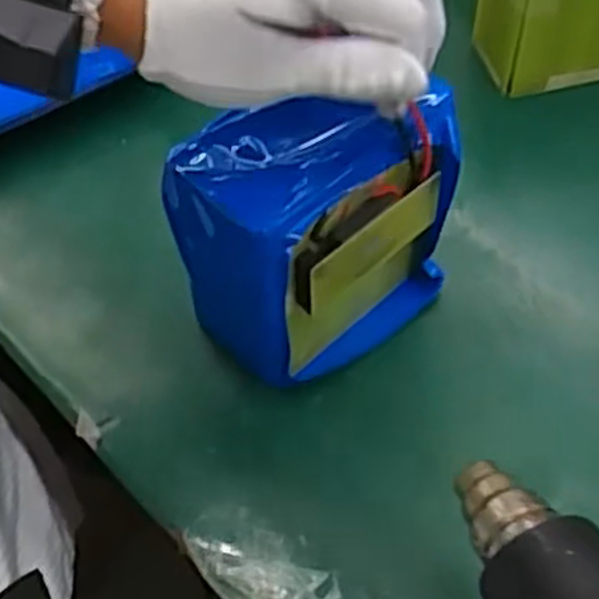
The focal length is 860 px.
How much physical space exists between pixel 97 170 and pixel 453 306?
272 mm

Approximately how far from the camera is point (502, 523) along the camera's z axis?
34.3cm

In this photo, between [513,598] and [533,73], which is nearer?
[513,598]

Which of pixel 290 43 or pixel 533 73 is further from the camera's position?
pixel 533 73

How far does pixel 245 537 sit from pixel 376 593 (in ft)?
0.242

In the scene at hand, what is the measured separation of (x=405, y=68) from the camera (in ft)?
1.135

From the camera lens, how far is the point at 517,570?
12.58 inches

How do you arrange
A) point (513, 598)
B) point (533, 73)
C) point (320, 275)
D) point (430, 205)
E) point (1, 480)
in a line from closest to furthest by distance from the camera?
point (513, 598), point (320, 275), point (430, 205), point (1, 480), point (533, 73)

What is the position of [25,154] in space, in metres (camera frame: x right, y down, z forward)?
(-0.197, -0.104, 0.620)

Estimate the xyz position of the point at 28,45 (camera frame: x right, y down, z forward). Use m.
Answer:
(-0.095, -0.089, 0.302)

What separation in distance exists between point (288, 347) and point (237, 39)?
0.630 feet

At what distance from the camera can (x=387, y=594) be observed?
1.443 feet

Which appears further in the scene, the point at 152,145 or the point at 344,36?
the point at 152,145

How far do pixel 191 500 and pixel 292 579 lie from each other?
70 mm

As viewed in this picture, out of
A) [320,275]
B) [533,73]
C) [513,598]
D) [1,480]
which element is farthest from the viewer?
[533,73]

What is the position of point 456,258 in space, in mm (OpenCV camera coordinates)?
(104, -27, 571)

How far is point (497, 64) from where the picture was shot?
637 mm

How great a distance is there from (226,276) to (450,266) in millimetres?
174

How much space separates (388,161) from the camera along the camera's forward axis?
16.87 inches

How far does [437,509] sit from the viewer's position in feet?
1.545

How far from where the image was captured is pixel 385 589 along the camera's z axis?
1.448ft

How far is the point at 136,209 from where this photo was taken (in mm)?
619
